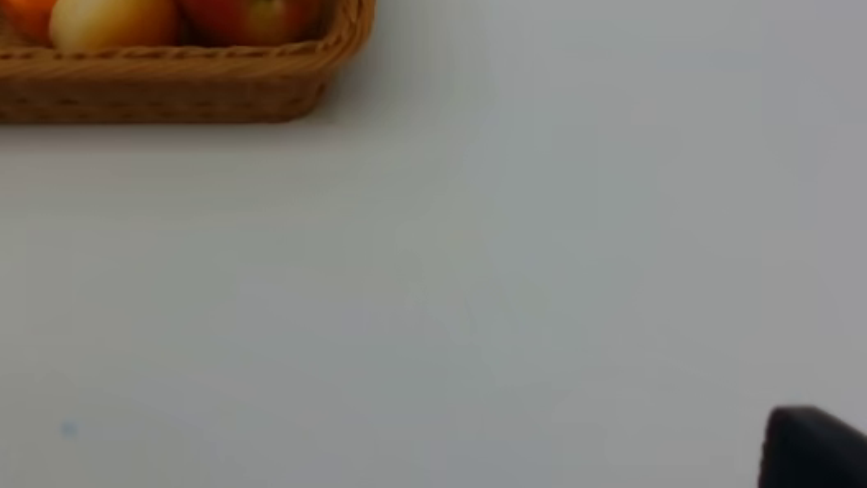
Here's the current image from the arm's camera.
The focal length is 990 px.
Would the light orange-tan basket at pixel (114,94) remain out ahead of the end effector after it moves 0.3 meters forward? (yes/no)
Yes.
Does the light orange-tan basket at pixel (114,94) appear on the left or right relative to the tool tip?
Left.
